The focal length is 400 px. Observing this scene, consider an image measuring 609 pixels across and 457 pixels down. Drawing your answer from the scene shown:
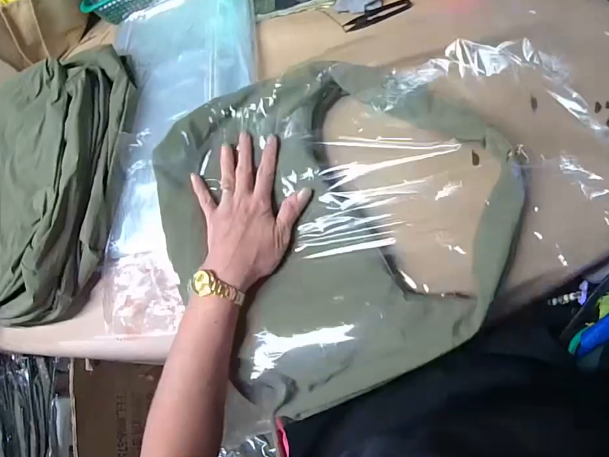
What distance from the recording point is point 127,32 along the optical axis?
59.7 centimetres

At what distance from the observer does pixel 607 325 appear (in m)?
0.373

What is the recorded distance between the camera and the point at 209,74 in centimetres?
51.2

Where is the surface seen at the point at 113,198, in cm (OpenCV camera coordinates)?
(-24.5, -3.0, 46.6)

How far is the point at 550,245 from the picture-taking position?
34.8 centimetres

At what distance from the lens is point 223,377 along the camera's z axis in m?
0.362

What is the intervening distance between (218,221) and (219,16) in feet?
1.095

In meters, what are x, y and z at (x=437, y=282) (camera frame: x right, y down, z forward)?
(0.126, 0.054, 0.369)

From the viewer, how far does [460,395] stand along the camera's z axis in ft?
1.169

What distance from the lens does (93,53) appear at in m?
0.542

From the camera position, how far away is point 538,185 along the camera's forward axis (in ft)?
1.196

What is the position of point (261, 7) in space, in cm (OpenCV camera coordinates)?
(-7.9, -31.8, 52.7)

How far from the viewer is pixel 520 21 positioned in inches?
16.35
